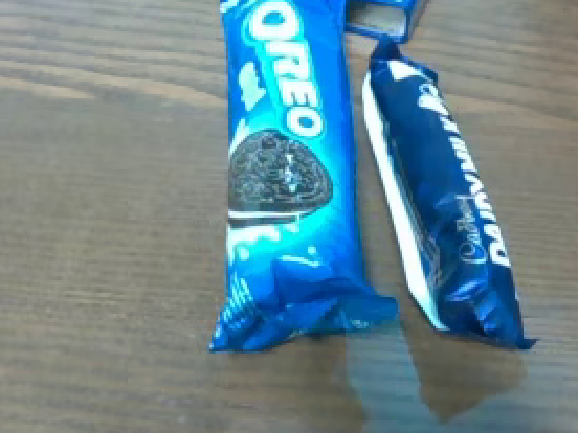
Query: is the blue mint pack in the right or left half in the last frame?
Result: right
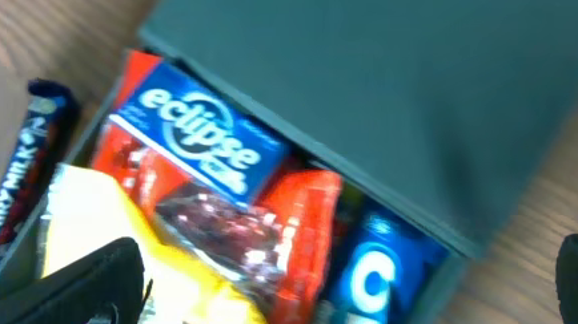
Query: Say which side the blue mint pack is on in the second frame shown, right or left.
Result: left
